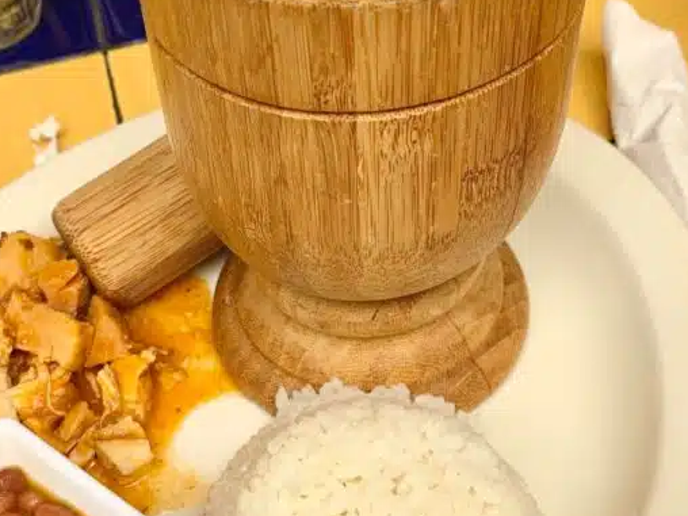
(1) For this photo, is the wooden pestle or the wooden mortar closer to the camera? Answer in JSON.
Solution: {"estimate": "wooden mortar"}
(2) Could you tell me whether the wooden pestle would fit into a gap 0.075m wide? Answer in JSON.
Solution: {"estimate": true}
